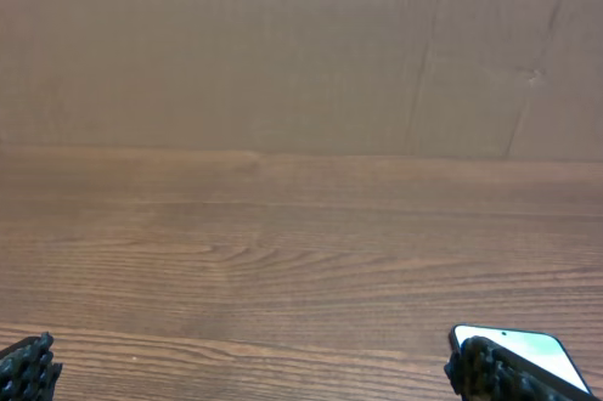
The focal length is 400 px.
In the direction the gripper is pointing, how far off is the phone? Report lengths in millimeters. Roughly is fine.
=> 145
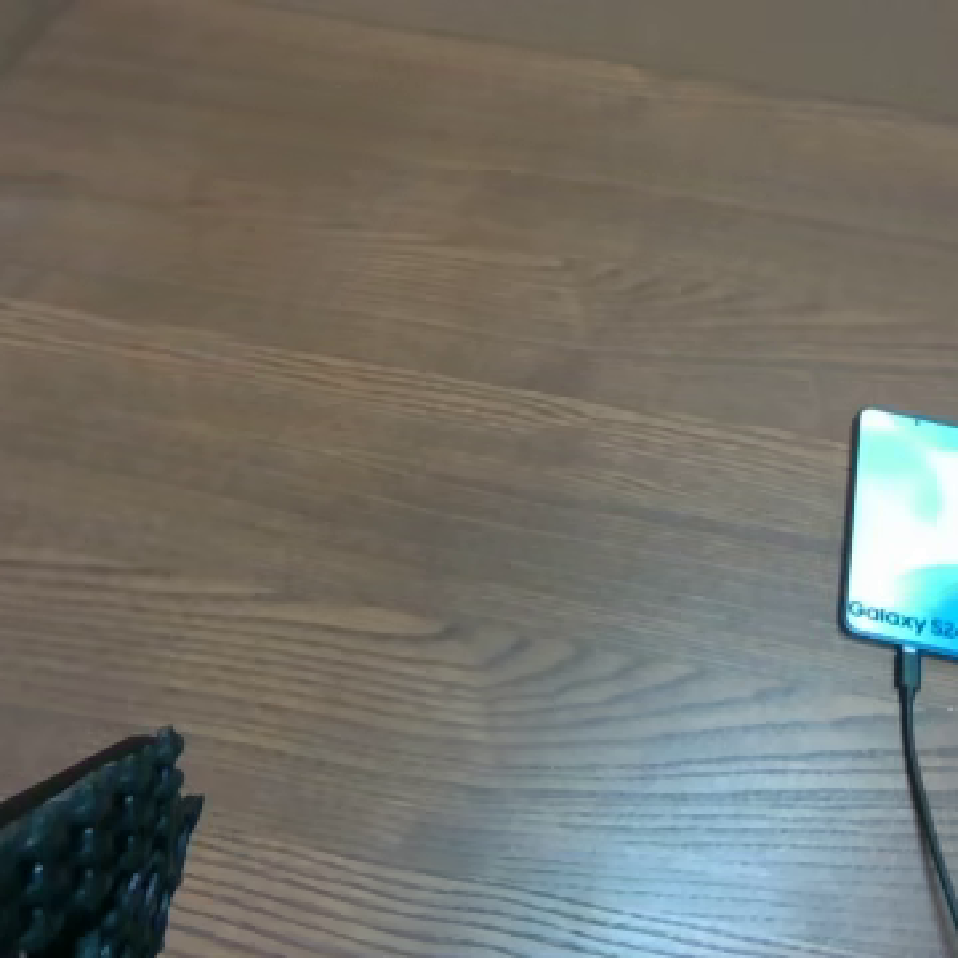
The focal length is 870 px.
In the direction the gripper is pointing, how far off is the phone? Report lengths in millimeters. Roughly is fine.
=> 363
